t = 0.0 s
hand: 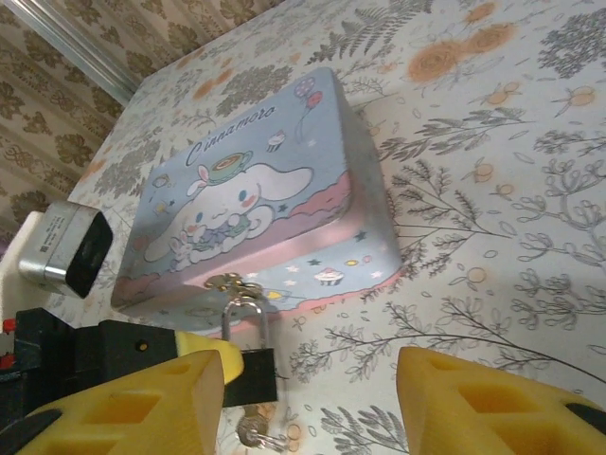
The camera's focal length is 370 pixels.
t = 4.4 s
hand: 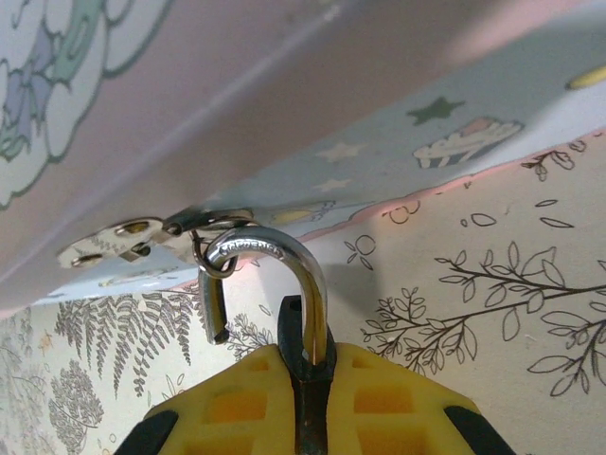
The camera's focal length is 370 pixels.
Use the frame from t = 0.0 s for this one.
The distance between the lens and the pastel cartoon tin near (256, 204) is 20 centimetres.
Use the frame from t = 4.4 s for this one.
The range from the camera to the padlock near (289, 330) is 9 centimetres.
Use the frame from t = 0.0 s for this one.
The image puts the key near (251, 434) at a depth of 22 centimetres.
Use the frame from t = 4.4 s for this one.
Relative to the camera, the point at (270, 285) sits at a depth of 12 centimetres.
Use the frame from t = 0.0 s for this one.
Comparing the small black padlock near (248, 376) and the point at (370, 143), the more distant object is the point at (370, 143).
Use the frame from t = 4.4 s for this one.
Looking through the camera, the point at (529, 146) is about 7 centimetres away.
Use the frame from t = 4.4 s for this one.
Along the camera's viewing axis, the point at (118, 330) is 18 centimetres out.
